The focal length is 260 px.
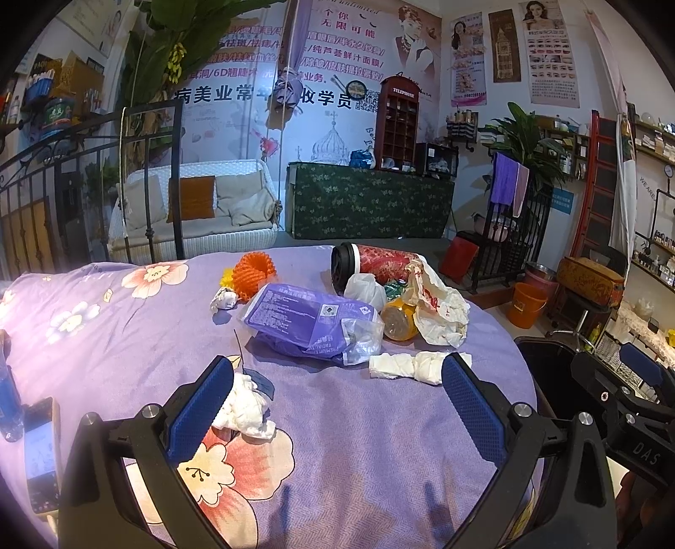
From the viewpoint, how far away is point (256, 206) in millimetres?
1550

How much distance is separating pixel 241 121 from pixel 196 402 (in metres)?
2.787

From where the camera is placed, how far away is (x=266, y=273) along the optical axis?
422 millimetres

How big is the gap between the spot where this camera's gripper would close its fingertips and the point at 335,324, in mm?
176

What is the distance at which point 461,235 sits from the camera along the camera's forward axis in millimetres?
1864

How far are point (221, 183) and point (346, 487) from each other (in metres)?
1.971

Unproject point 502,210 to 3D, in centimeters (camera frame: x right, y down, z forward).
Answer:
(113.1, -50.8, 148.2)

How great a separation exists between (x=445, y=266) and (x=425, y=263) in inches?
68.66

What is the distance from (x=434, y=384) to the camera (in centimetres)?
24.9

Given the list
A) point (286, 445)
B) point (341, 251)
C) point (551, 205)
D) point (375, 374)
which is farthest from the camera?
point (551, 205)

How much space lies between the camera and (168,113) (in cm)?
154.9

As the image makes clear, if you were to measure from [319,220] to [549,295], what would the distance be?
2193mm

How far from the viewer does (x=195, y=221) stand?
152.8 centimetres

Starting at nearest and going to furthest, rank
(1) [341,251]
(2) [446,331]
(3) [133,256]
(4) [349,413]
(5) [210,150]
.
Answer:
(4) [349,413] → (2) [446,331] → (1) [341,251] → (3) [133,256] → (5) [210,150]

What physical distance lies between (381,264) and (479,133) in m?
2.876

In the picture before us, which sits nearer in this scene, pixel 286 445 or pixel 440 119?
pixel 286 445

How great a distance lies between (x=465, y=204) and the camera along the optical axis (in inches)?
107.56

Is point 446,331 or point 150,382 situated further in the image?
point 446,331

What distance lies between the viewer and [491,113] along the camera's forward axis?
205.8 centimetres

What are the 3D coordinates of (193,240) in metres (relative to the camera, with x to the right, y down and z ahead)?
(-0.825, -0.246, 1.286)

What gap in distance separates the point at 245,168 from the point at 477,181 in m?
2.441

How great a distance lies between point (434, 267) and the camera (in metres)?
2.054

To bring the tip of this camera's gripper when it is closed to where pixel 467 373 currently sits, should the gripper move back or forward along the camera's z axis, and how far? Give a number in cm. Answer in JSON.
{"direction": "back", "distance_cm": 4.3}

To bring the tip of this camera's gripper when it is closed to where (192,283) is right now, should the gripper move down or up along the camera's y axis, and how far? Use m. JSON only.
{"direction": "up", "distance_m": 0.035}

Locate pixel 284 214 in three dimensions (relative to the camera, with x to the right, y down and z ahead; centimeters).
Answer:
(-58.4, -73.7, 265.3)

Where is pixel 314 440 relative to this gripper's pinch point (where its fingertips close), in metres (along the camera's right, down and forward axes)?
(-0.021, 0.100, 0.063)
